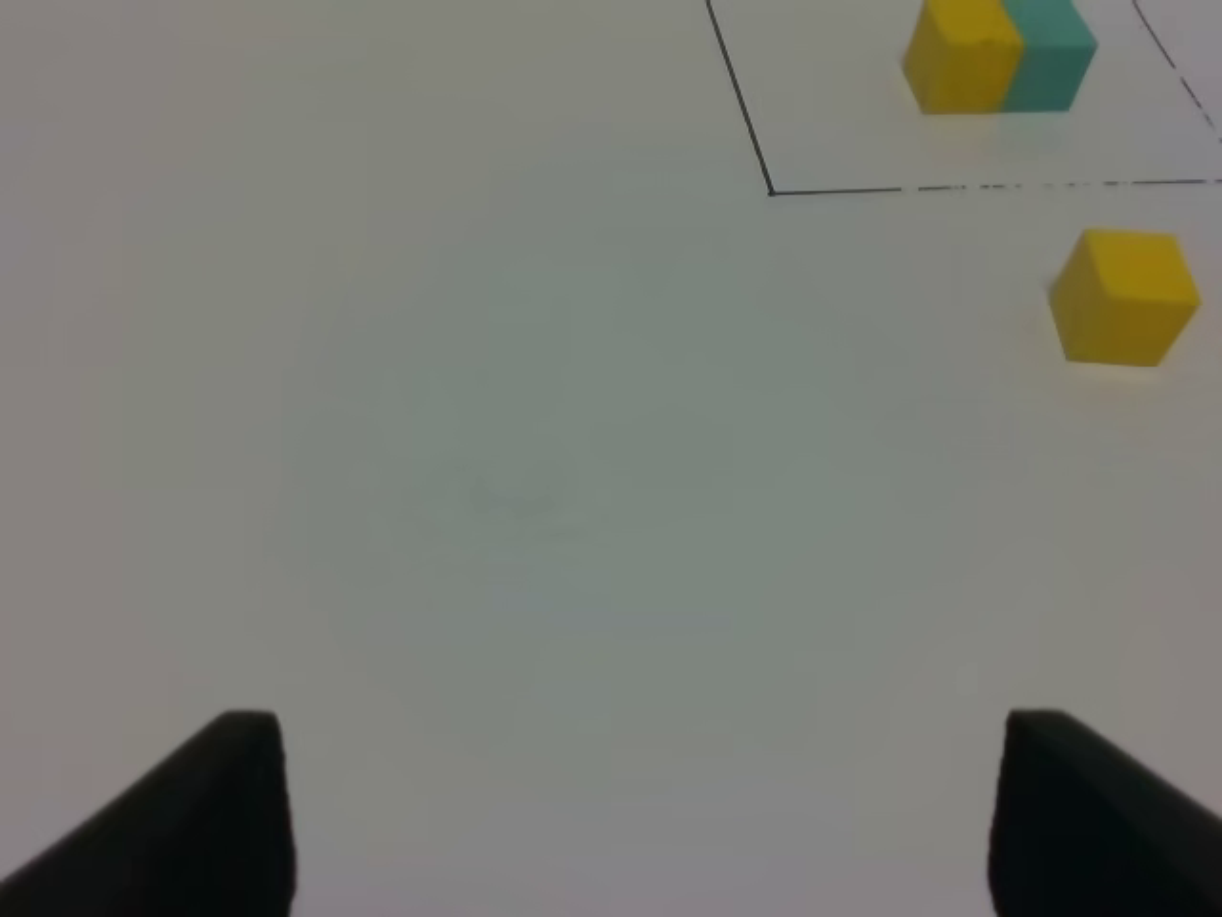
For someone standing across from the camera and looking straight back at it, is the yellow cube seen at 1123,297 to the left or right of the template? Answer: left
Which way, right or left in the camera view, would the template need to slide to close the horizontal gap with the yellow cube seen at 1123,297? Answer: right
